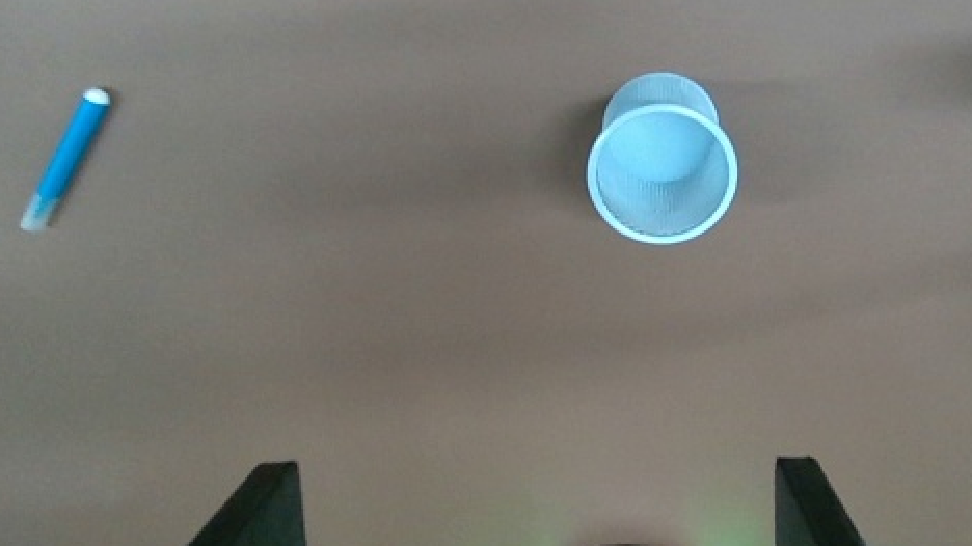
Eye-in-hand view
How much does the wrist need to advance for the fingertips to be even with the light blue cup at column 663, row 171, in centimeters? approx. 41.9 cm
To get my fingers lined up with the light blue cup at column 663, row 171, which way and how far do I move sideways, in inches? right by 2.6 in
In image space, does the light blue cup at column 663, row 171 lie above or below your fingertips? above
